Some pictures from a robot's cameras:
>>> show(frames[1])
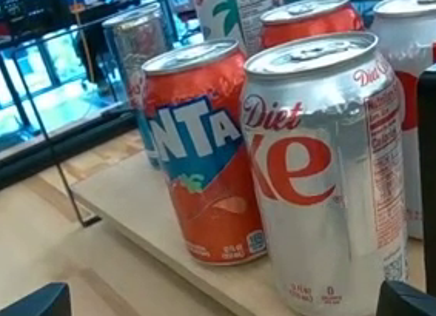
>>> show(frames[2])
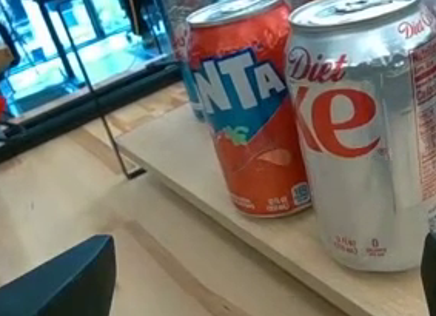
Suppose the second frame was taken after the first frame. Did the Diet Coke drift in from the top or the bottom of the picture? the bottom
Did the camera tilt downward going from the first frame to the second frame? yes
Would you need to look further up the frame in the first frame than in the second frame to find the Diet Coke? no
